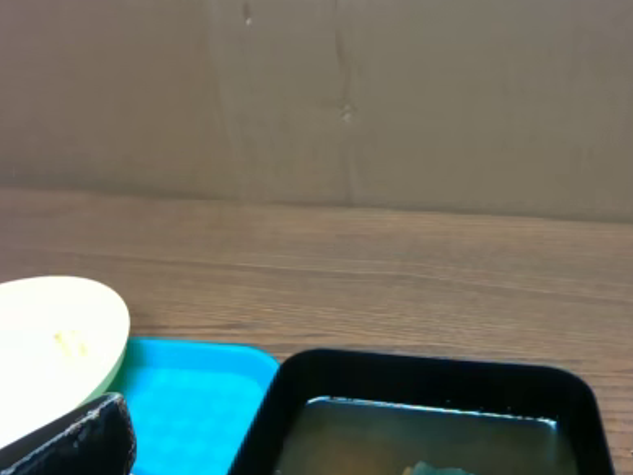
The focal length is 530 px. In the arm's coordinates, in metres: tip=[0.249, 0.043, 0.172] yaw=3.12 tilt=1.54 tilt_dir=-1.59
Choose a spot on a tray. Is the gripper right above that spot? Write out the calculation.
Tray: at (366, 412)
Where the gripper would land: below the picture
Gap right in the picture: about -0.015 m
Gap up in the picture: about 0.184 m
Picture right, in the arm's axes = (cos(yaw), sin(yaw)) = (cos(3.12), sin(3.12)) = (-1.000, 0.022)
Picture up, in the arm's axes = (-sin(yaw), cos(yaw)) = (-0.022, -1.000)
Move = gap right * picture right + gap up * picture up = -0.015 * (-1.000, 0.022) + 0.184 * (-0.022, -1.000) = (0.011, -0.184) m
Goal = tip + move = (0.249, 0.043) + (0.011, -0.184) = (0.260, -0.141) m
Length of the move = sqrt(0.011^2 + (-0.184)^2) = 0.184 m
Lined up (within 0.02 m)? 0.184 >= 0.02, so no
